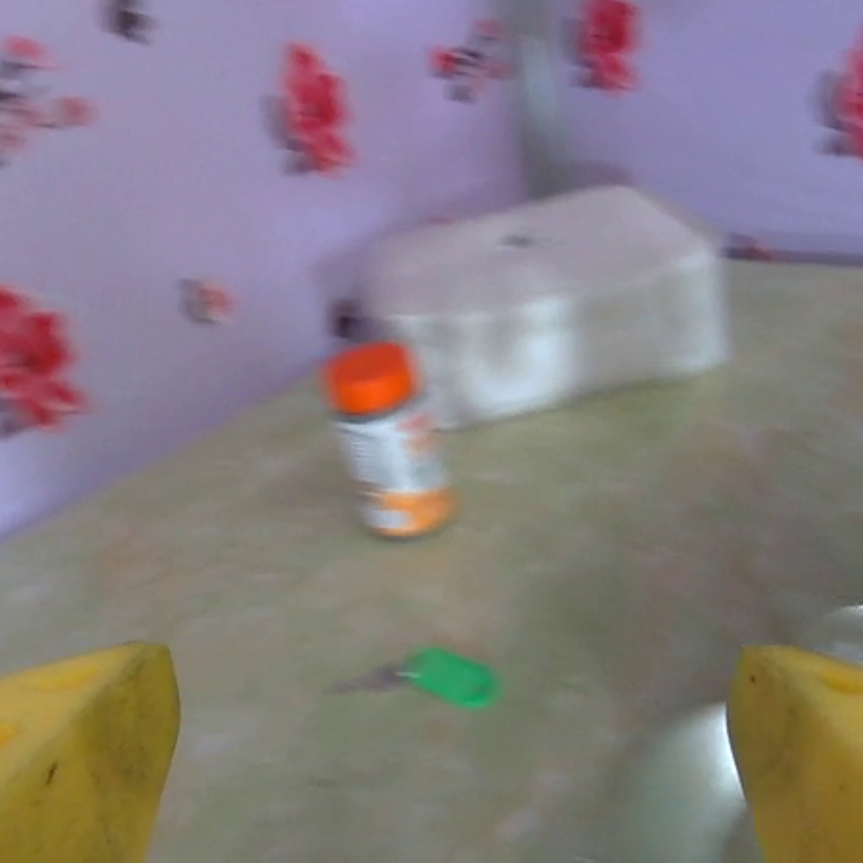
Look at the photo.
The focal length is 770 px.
Q1. If this image were a map with north pointing up, which of the orange-capped bottle at (384, 423) or the green tag at (449, 676) would lie further north?
A1. the orange-capped bottle

Q2. If a horizontal line swept up the image from its bottom edge, which would it touch first, the green tag at (449, 676) or the orange-capped bottle at (384, 423)?
A2. the green tag

